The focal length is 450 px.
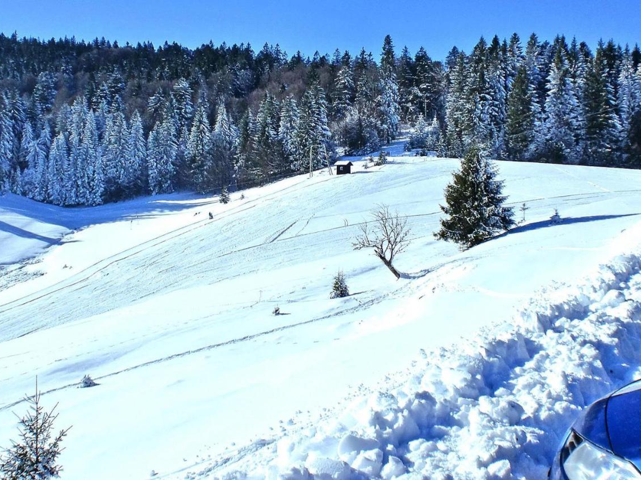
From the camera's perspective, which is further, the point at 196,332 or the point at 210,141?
the point at 210,141

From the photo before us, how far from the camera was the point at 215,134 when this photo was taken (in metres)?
79.7

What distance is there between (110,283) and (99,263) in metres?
5.06

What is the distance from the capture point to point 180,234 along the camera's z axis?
129 ft

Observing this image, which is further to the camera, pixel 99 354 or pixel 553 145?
pixel 553 145

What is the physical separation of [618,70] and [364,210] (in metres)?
52.0

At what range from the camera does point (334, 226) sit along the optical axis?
3673 cm

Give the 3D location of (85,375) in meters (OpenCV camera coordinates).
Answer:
(-6.60, 3.81, 12.57)

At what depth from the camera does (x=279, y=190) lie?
49221mm

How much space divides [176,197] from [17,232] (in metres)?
26.7

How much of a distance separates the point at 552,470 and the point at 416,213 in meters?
35.2

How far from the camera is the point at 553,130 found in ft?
189

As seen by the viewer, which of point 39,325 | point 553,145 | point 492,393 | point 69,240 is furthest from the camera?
point 553,145

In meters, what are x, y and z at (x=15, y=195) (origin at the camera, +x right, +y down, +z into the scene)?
(-45.32, -6.60, 66.40)

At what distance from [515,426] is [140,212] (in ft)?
201

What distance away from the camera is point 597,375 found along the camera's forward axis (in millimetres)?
4985

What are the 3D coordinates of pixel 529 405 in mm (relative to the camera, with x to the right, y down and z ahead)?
(2059, 1636, 4435)

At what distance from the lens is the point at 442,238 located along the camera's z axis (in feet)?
85.0

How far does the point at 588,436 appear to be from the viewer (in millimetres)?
3098

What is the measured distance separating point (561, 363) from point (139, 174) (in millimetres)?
81408

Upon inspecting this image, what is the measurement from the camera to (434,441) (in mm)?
3956

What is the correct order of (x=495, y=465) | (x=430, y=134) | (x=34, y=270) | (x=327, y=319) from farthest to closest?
(x=430, y=134) → (x=34, y=270) → (x=327, y=319) → (x=495, y=465)

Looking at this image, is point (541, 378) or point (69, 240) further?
point (69, 240)
